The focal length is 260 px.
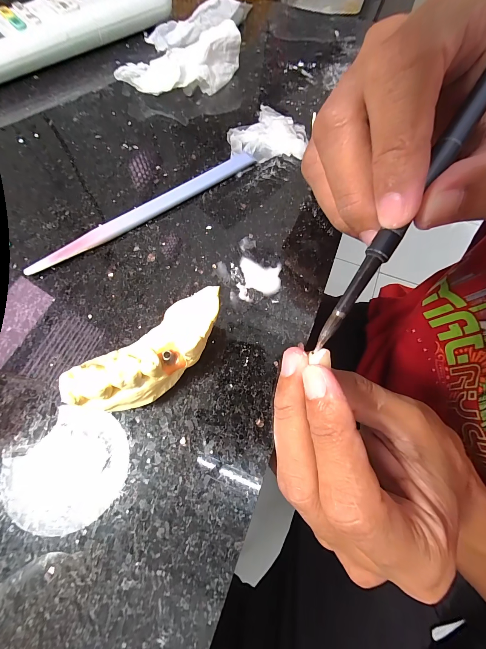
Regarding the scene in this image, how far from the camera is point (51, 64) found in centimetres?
19.3

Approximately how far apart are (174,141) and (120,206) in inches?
2.37

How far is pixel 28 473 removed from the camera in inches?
3.85

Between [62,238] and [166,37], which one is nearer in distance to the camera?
[62,238]

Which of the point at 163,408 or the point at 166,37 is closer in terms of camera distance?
the point at 163,408

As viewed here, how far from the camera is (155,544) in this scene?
0.090m

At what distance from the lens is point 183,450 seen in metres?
0.102

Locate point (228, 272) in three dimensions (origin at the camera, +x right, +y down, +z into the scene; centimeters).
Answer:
(-0.7, -2.6, 13.2)

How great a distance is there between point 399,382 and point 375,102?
33.5 centimetres

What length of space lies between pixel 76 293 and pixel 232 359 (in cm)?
8.3

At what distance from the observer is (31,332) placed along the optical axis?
119 millimetres

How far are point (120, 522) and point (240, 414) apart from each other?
0.185 ft

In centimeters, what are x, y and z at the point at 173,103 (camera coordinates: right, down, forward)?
(-5.0, -15.9, 18.6)

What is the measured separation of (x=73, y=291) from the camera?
0.416ft

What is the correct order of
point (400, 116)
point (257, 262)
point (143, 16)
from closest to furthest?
point (400, 116) < point (257, 262) < point (143, 16)

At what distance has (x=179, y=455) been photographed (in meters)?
0.101

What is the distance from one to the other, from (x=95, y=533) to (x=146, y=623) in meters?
0.032

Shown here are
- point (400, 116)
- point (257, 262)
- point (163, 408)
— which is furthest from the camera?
point (257, 262)

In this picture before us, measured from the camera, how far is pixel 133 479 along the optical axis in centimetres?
9.8

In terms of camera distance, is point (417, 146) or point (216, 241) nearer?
point (417, 146)

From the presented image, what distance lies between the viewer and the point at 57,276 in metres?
0.129

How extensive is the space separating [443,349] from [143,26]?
405 millimetres

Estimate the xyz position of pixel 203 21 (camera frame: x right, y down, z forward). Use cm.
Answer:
(-3.4, -25.9, 22.1)
